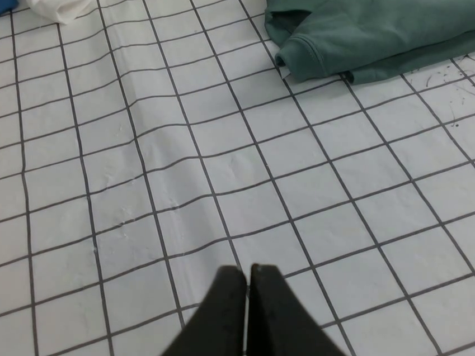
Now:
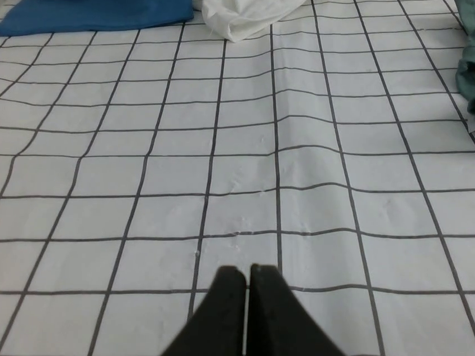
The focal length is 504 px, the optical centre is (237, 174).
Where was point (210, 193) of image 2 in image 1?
[90, 192]
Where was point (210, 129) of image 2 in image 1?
[71, 129]
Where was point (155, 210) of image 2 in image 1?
[48, 221]
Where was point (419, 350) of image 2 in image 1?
hidden
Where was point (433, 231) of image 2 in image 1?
[267, 176]
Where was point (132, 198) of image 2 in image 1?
[24, 216]
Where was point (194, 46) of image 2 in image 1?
[29, 37]
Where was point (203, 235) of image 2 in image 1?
[95, 232]
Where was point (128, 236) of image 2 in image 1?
[32, 252]
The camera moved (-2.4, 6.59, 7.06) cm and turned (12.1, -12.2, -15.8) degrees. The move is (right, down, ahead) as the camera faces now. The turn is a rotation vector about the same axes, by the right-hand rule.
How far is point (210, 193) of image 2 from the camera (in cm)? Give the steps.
In image 1: (90, 192)
Lens distortion: small
Without the rotation = (90, 192) rotated by (-12.1, 12.2, 15.8) degrees = (184, 271)
Disparity in y = 271 - 193 = 78 px
Pixels from centre = 271 - 174 = 97 px
Depth = (focal length · move down - pixels from centre · move ahead) / disparity = (504 · 6.59 - 97 · 7.06) / 78 = (3321.36 - 684.82) / 78 = 2636.54 / 78 = 33.8 cm
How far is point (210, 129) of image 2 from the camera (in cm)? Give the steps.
In image 1: (71, 129)
Lens distortion: small
Without the rotation = (71, 129) rotated by (-12.1, 12.2, 15.8) degrees = (186, 207)
Disparity in y = 207 - 129 = 78 px
Pixels from centre = 207 - 174 = 33 px
Depth = (focal length · move down - pixels from centre · move ahead) / disparity = (504 · 6.59 - 33 · 7.06) / 78 = (3321.36 - 232.98) / 78 = 3088.38 / 78 = 39.6 cm
